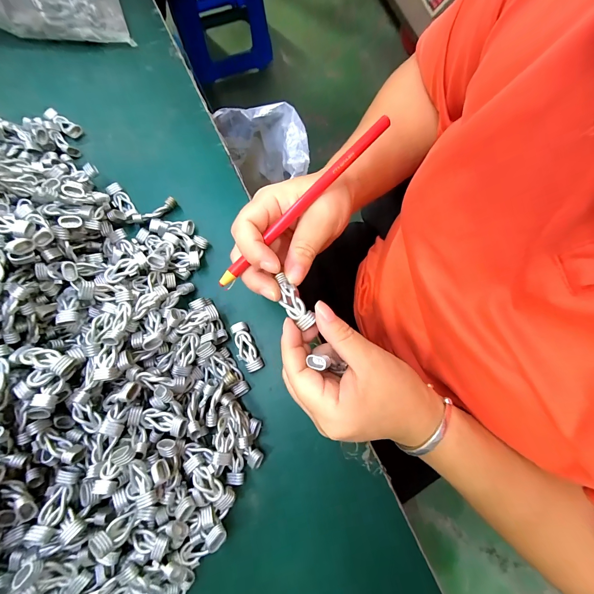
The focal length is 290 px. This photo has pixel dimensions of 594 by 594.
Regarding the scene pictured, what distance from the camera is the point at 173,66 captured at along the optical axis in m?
0.348

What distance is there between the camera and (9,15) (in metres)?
0.337

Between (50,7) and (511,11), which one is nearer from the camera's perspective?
(511,11)

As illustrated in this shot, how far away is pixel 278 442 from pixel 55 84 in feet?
1.556

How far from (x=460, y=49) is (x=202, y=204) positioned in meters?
0.251

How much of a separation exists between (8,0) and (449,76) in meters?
0.496

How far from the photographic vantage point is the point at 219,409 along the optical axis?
0.795 ft

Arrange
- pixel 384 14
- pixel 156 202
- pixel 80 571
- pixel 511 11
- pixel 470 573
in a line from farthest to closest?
pixel 384 14, pixel 470 573, pixel 156 202, pixel 80 571, pixel 511 11

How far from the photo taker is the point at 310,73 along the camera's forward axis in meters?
1.173

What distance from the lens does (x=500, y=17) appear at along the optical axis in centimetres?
16.1

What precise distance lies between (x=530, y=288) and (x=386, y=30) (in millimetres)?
1457

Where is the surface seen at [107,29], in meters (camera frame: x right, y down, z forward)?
(-0.222, -0.313, 0.342)

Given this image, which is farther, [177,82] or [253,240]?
[177,82]

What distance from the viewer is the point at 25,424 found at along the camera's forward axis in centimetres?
21.2

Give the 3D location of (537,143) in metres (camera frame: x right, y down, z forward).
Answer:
(0.125, -0.080, 0.152)

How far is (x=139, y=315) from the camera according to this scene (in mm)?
241

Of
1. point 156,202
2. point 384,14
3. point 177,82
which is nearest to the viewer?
point 156,202

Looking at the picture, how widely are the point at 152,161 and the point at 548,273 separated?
0.362 meters

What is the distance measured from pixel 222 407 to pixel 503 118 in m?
0.273

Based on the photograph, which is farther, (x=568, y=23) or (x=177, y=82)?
(x=177, y=82)

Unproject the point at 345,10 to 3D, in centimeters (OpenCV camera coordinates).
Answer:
(19.3, -113.2, 115.1)

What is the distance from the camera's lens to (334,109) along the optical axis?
1160 millimetres

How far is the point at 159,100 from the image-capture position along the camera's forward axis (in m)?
0.344
